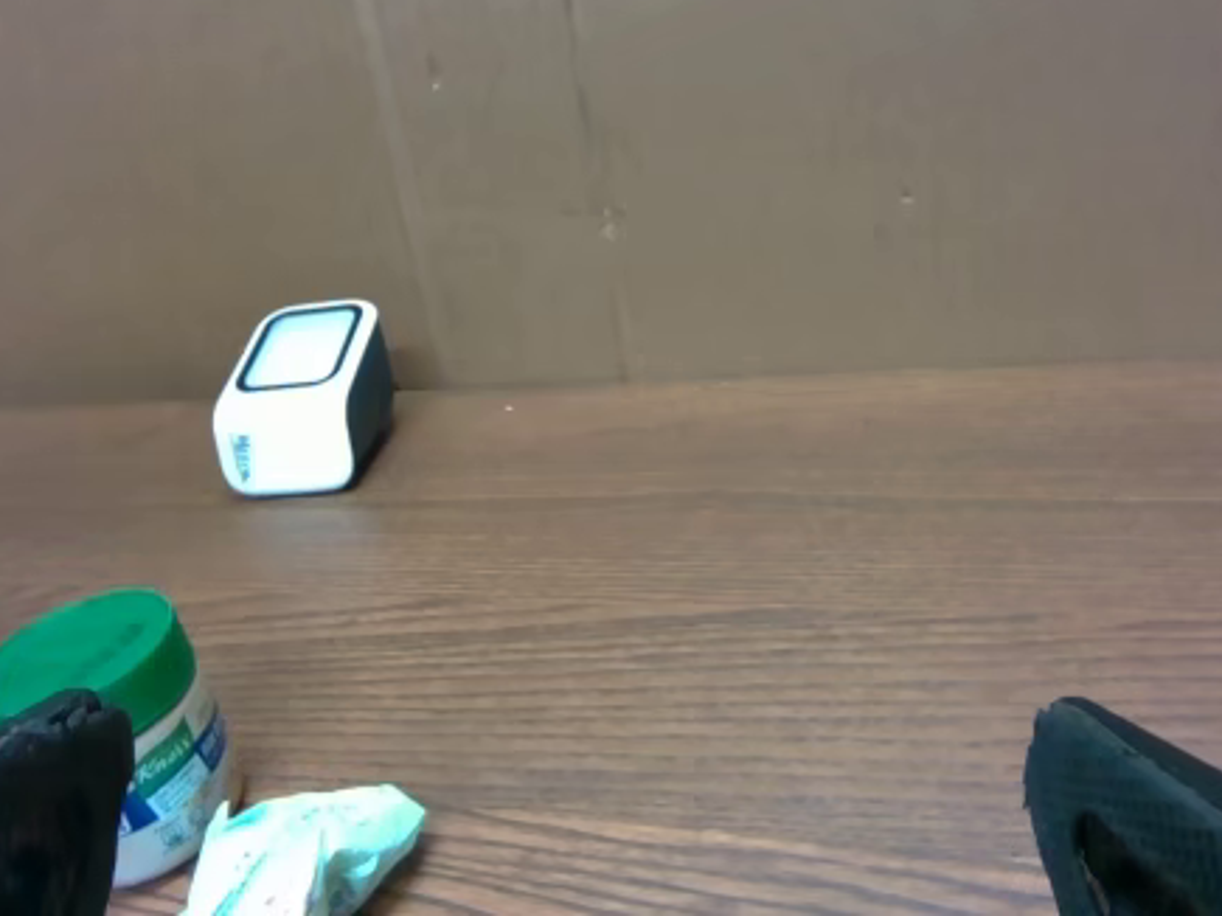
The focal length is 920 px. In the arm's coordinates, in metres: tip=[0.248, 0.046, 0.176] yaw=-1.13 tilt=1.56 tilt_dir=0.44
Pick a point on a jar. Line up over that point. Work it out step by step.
Jar: pixel (108, 647)
Going straight down, the gripper lands: below the picture
Offset right in the picture ~ -0.183 m
Offset up in the picture ~ 0.172 m
Picture right, in the arm's axes = (cos(yaw), sin(yaw)) = (cos(-1.13), sin(-1.13)) = (0.427, -0.904)
Picture up, in the arm's axes = (-sin(yaw), cos(yaw)) = (0.904, 0.427)
Move = offset right * picture right + offset up * picture up = -0.183 * (0.427, -0.904) + 0.172 * (0.904, 0.427) = (0.077, 0.239) m
Goal = tip + move = (0.248, 0.046) + (0.077, 0.239) = (0.325, 0.285) m
Length of the move = sqrt(0.077**2 + 0.239**2) = 0.251 m
Already lined up (within 0.02 m)? 0.251 >= 0.02, so no
